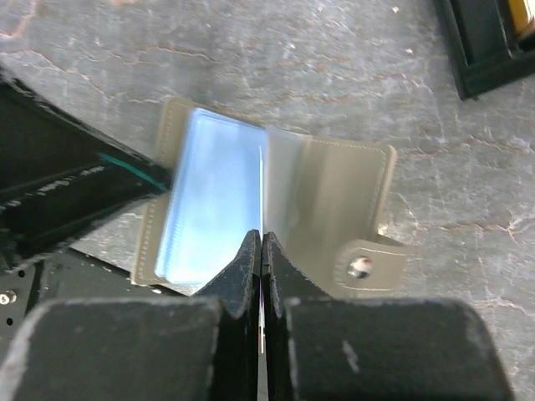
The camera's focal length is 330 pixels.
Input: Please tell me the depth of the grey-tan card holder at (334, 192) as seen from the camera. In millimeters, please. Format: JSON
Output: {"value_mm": 153}
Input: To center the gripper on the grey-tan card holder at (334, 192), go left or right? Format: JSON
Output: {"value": "right"}
